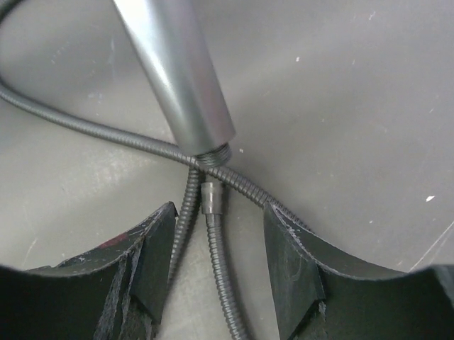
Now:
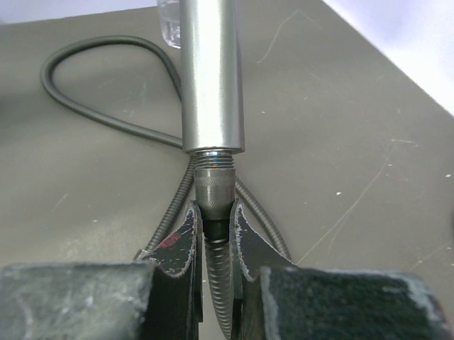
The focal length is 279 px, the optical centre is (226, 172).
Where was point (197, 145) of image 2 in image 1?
moved
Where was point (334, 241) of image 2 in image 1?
hidden
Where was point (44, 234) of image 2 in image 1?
hidden
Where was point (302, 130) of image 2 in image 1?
[366, 84]
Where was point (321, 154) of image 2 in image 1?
[400, 126]
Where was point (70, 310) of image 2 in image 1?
on the gripper
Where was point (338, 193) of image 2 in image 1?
[430, 198]
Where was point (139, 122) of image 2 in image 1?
[111, 111]
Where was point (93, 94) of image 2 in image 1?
[46, 75]
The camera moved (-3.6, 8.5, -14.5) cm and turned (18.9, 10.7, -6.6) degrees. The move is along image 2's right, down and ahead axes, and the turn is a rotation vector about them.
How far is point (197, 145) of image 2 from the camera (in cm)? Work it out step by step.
In image 1: it moved, so can't triangulate
Estimated depth ≈ 13.5 cm
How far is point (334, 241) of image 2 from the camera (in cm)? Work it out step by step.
In image 1: hidden, so can't triangulate
Estimated depth ≈ 33.4 cm
